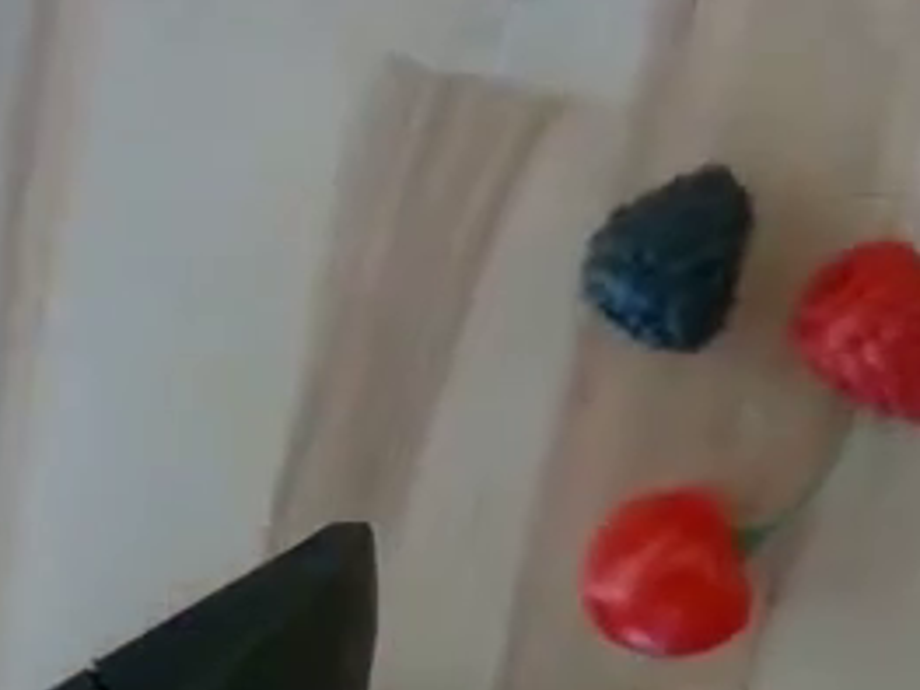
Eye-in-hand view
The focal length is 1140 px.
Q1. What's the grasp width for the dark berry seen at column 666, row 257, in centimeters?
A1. 2.2cm.

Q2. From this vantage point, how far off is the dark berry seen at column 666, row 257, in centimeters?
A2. 16.1cm.

